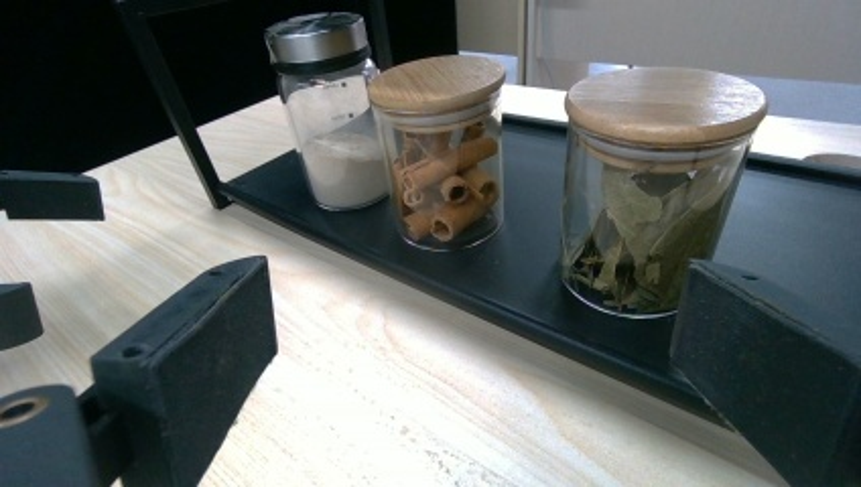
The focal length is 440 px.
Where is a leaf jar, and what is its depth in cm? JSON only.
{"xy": [648, 191], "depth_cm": 15.3}
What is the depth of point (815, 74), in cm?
133.0
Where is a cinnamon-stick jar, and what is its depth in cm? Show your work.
Position in the image: (437, 153)
Edges: (437, 57), (437, 248)
Apparent size = 248 - 57 = 191 px
True size ≈ 9.7 cm
Depth = focal length · true size / apparent size = 440 · 9.7 / 191 = 22.3 cm
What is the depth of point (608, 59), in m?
1.65
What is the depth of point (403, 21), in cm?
123.7
